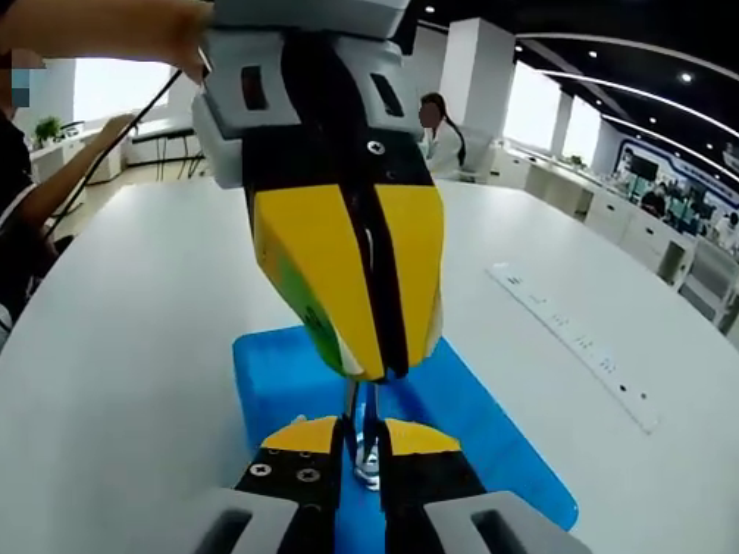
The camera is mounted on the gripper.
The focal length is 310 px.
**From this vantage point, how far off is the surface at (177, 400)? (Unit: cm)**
approx. 16.6 cm

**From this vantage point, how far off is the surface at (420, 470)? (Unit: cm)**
approx. 7.2 cm

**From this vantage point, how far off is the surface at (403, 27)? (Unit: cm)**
approx. 130.0 cm

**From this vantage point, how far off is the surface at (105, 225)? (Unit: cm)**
approx. 35.2 cm

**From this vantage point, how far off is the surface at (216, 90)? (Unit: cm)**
approx. 7.2 cm

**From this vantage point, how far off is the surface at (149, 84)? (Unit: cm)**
approx. 275.8 cm

